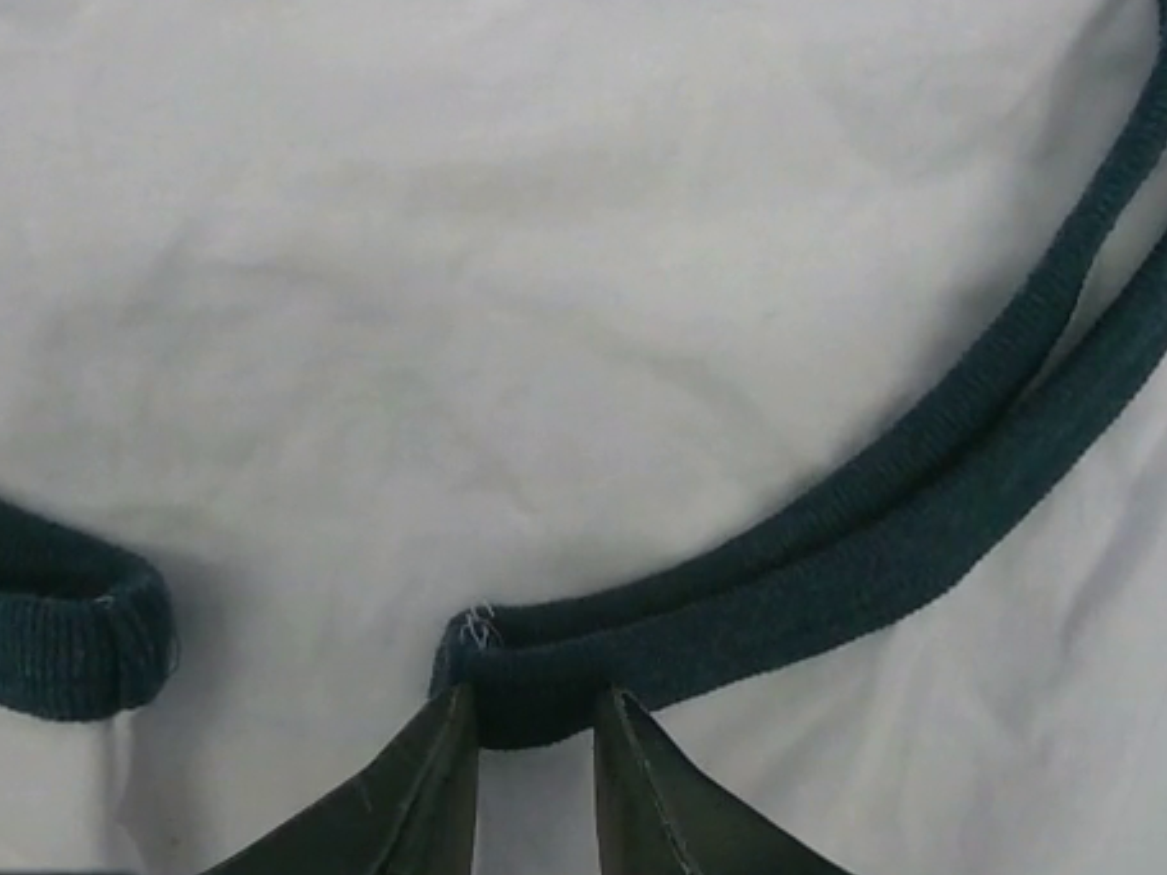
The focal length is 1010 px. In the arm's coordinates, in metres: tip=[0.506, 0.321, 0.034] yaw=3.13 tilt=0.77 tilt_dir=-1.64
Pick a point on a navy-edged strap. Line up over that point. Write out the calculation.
Navy-edged strap: at (907, 518)
Where the gripper would land: (531, 706)
Error right in the image ≈ 0.058 m
Error up in the image ≈ 0.029 m
Image right, in the arm's axes = (cos(yaw), sin(yaw)) = (cos(3.13), sin(3.13)) = (-1.000, 0.012)
Image up, in the arm's axes = (-sin(yaw), cos(yaw)) = (-0.012, -1.000)
Move = error right · image right + error up · image up = 0.058 · (-1.000, 0.012) + 0.029 · (-0.012, -1.000) = (-0.058, -0.028) m
New position = tip + move = (0.506, 0.321) + (-0.058, -0.028) = (0.448, 0.293) m
Length of the move = √((-0.058)² + (-0.028)²) = 0.064 m
Lined up to begin with (within 0.02 m)? 0.064 ≥ 0.02, so no
